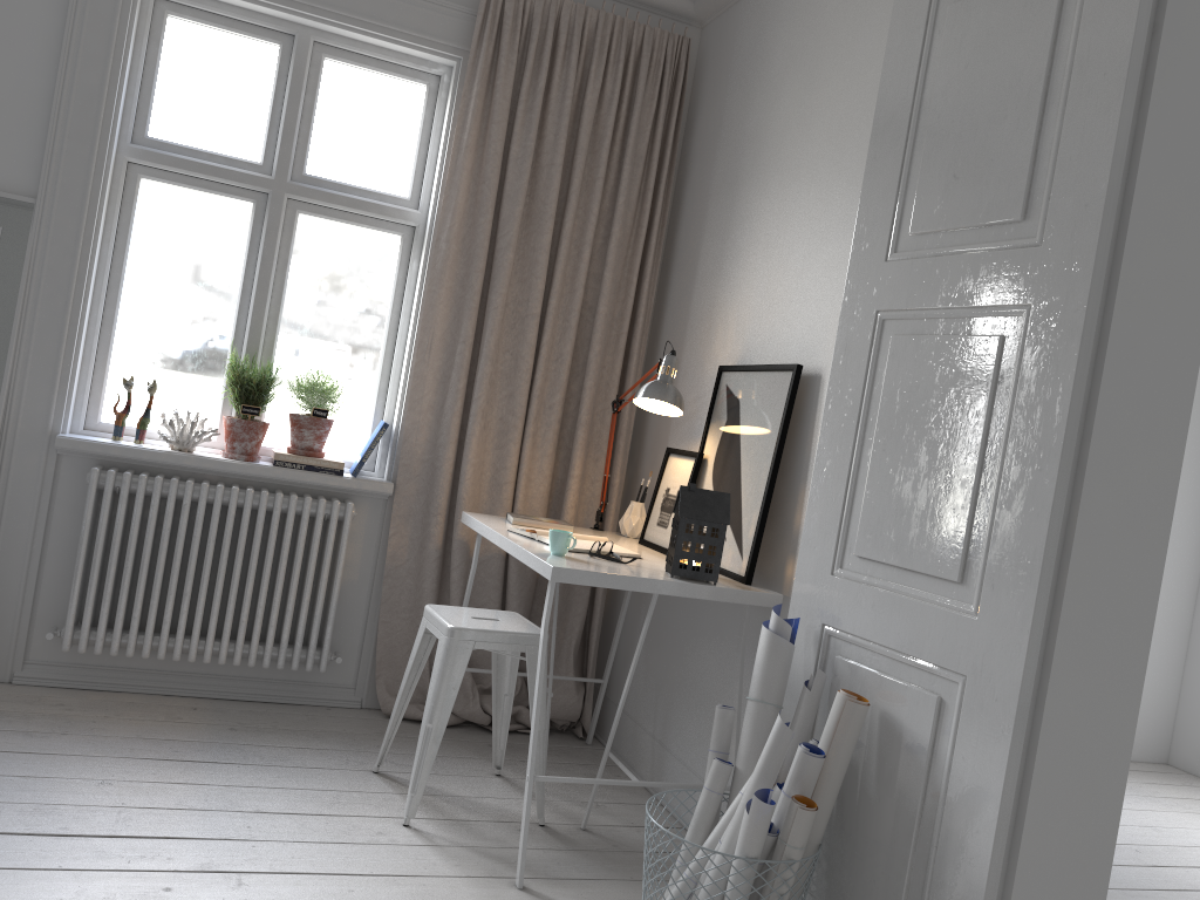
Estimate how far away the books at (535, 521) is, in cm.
347.4
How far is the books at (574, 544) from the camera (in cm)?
307.7
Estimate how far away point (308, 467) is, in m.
3.64
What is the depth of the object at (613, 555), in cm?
285.5
